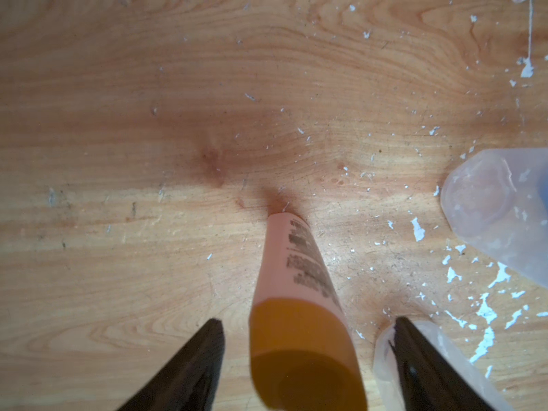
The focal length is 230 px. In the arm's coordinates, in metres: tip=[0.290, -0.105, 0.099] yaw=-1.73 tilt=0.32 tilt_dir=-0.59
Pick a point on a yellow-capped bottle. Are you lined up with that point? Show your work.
Yellow-capped bottle: at (296, 271)
Where the gripper would land: (292, 246)
Gap right in the image ≈ -0.005 m
Gap up in the image ≈ 0.025 m, ignoring height (the point only appears below the landing spot because of the viewpoint)
Image right, in the arm's axes = (cos(yaw), sin(yaw)) = (cos(-1.73), sin(-1.73)) = (-0.159, -0.987)
Image up, in the arm's axes = (-sin(yaw), cos(yaw)) = (0.987, -0.159)
Move = gap right * image right + gap up * image up = -0.005 * (-0.159, -0.987) + 0.025 * (0.987, -0.159) = (0.025, 0.001) m
New position = tip + move = (0.290, -0.105) + (0.025, 0.001) = (0.315, -0.104) m
Distance to move = sqrt(0.025^2 + 0.001^2) = 0.025 m
Lined up (within 0.02 m)? 0.025 >= 0.02, so no
